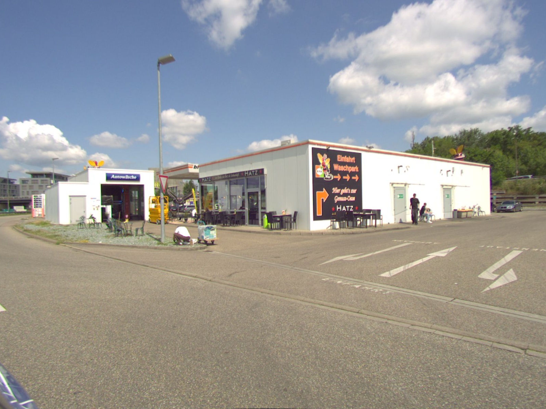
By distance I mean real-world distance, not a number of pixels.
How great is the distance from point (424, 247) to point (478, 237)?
3609mm

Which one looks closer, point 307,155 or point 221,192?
point 307,155

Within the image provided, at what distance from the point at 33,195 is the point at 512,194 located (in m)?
71.0

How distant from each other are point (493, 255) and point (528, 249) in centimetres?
133

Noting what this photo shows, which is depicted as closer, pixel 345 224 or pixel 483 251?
pixel 483 251

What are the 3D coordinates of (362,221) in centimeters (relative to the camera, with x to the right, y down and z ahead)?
(506, 95, 1930)

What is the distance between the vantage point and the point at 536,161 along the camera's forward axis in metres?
64.7

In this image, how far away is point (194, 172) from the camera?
34.4 meters

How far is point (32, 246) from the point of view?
14243 mm

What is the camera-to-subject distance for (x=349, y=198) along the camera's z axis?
18588mm

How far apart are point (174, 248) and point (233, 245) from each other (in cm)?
228

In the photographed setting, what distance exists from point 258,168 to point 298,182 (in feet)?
11.8

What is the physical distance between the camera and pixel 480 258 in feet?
28.6

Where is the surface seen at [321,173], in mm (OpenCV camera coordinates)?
(2441, -1515, 17263)

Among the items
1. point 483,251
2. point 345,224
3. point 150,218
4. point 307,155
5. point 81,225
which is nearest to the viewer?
point 483,251

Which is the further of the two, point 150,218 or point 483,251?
point 150,218

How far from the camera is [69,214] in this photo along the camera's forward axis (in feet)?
87.8

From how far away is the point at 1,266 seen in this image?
8941 millimetres

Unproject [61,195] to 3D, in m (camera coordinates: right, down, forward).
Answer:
(-16.54, -0.68, 26.41)

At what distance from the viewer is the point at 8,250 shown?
1277cm

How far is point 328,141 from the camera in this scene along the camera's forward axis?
1766cm

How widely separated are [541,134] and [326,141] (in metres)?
81.9

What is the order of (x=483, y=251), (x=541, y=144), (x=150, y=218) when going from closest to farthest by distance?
(x=483, y=251)
(x=150, y=218)
(x=541, y=144)
